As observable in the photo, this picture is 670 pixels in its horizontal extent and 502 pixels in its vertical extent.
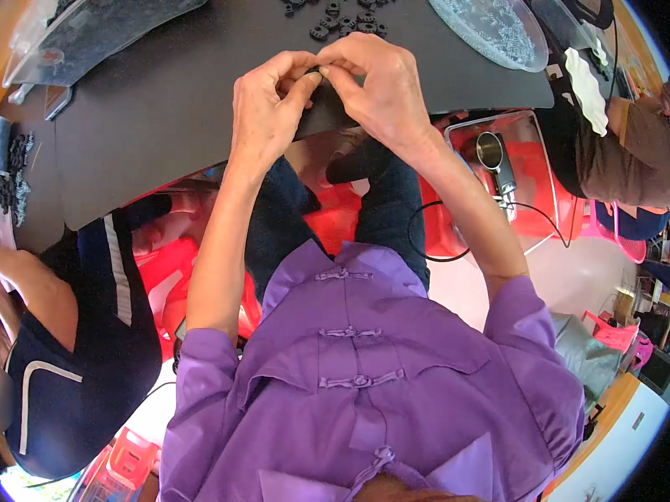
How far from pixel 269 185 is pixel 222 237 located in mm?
302

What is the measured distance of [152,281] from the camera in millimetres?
667

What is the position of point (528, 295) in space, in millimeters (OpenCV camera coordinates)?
(211, 50, 217)

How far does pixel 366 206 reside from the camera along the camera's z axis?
0.534 meters

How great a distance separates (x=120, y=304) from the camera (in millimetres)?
421

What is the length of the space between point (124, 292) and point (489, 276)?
695 mm

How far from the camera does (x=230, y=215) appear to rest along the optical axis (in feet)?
0.691

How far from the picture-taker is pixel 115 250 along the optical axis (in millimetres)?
446

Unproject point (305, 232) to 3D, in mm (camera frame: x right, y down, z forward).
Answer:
(-58, -35, 493)

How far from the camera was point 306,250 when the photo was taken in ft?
1.434

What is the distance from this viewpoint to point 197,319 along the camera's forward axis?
0.821 feet

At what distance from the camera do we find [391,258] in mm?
446

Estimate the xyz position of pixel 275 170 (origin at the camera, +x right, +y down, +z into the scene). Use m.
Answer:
(-0.122, -0.169, 0.510)

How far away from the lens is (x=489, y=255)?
25.2 cm
